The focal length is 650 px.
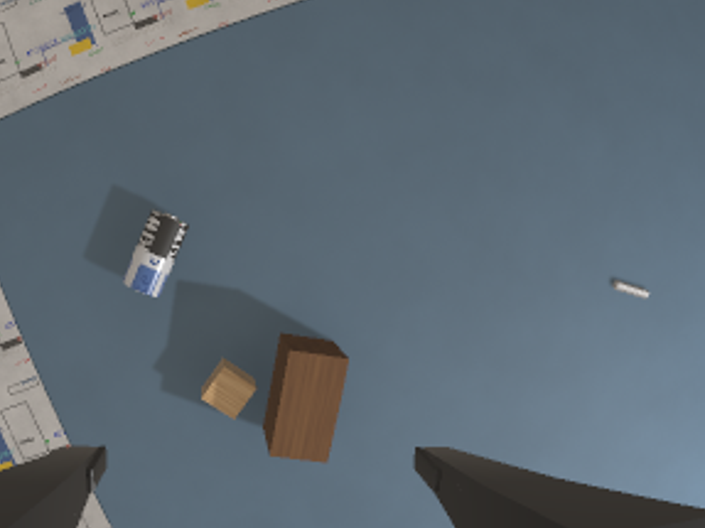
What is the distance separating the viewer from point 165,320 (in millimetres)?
413

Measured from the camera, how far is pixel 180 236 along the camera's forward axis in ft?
1.282

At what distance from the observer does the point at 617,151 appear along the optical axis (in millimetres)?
475

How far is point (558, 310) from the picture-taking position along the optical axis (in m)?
0.475

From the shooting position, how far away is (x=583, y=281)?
477 mm

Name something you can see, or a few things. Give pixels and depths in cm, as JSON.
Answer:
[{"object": "cube", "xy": [229, 389], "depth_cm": 40.0}, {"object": "battery", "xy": [155, 254], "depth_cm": 38.3}, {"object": "block", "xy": [305, 399], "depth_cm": 38.3}]

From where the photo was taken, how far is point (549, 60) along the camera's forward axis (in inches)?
17.96

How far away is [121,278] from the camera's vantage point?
40.4cm
